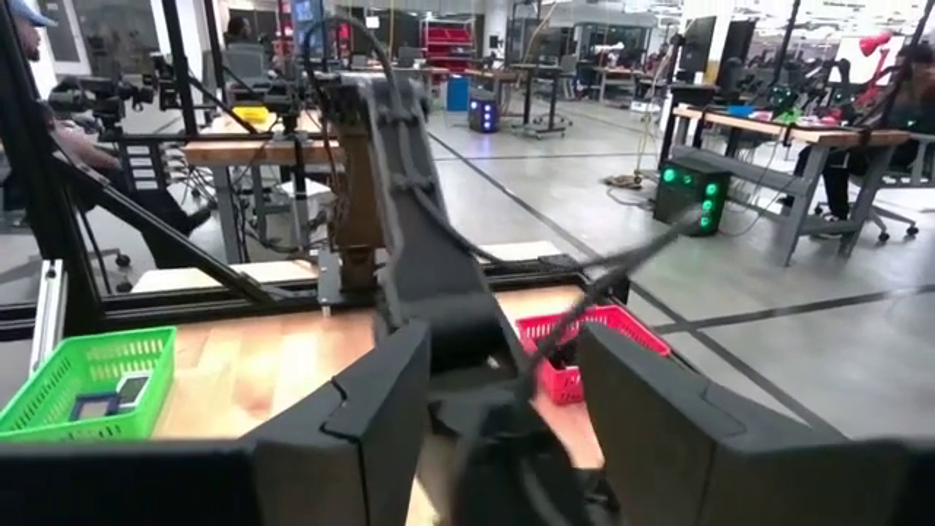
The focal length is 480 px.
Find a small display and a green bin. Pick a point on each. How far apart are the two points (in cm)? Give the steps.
Small display: at (95, 406), depth ≈ 47.4 cm
Green bin: at (92, 360), depth ≈ 52.3 cm
Offset across the image ≈ 5.6 cm
Depth offset = 52.3 - 47.4 = 4.9 cm
Total distance = sqrt(offset across the image^2 + depth offset^2) = sqrt(5.6^2 + 4.9^2) = 7.4 cm
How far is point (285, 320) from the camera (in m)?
0.67
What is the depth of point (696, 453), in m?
0.06
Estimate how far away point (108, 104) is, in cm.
172.1
